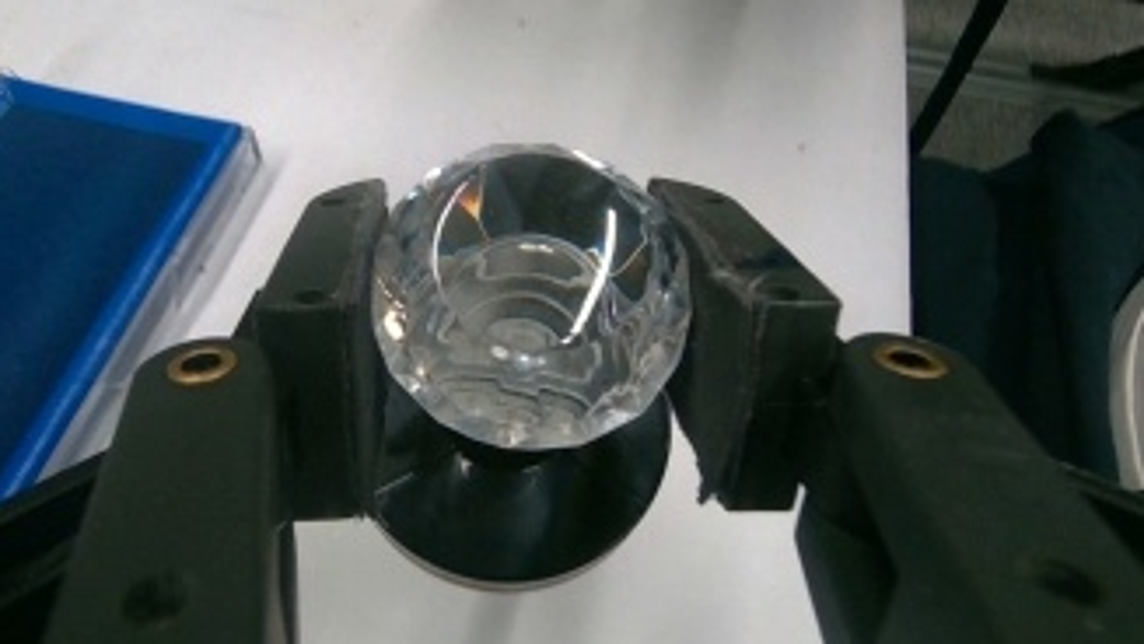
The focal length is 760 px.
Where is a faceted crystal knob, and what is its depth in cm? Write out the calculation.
Position in the image: (554, 278)
Opposite edges: (530, 148), (530, 446)
Span in pixels = 446 - 148 = 298 px
Physical span ~ 3.7 cm
Depth = focal length * physical span / span in pixels = 760 * 3.7 / 298 = 9.4 cm
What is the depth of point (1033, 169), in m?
0.304
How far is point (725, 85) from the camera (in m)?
0.250
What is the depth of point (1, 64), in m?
0.259
